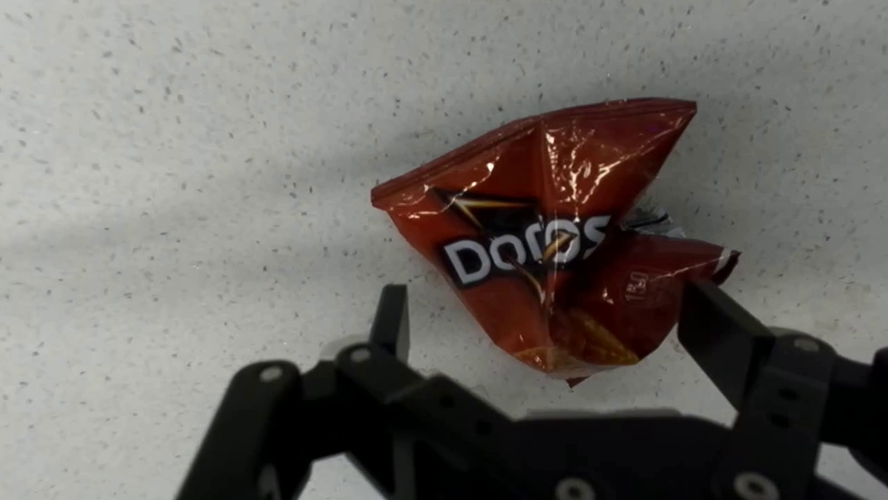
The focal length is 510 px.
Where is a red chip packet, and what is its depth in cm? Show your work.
Pixel: (510, 210)
Endpoints: (523, 119), (601, 369)
Size in the image = sqrt((601 - 523)^2 + (369 - 119)^2) = 262 px
Physical size ≈ 9.7 cm
Distance = focal length * physical size / size in the image = 510 * 9.7 / 262 = 18.9 cm
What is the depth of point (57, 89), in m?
0.196
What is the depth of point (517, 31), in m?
0.205
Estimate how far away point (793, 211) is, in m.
0.253
